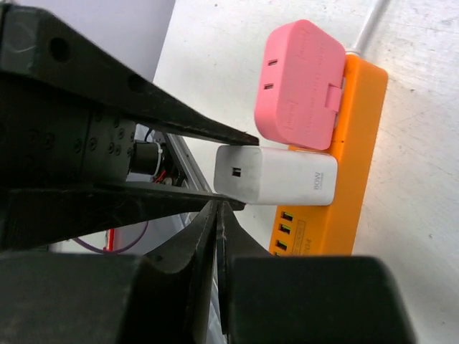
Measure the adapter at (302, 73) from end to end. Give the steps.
Real size ≈ 6.5 cm
Edge pixels: (290, 144), (311, 23)
Size in pixels = √((311 - 290)² + (144 - 23)²) = 123 px
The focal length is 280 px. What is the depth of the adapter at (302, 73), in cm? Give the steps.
Distance from the camera = focal length · real size / size in pixels = 280 · 6.5 / 123 = 14.8 cm
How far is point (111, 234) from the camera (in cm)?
63.7
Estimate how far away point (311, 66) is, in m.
0.153
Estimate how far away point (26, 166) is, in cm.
10.4
